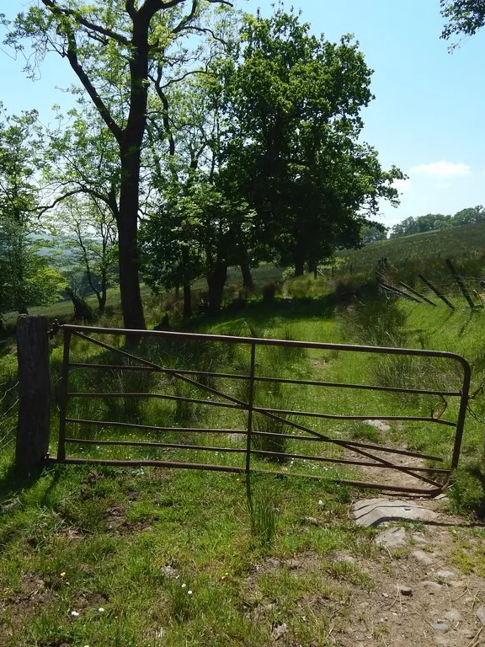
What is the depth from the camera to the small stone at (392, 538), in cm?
421.5
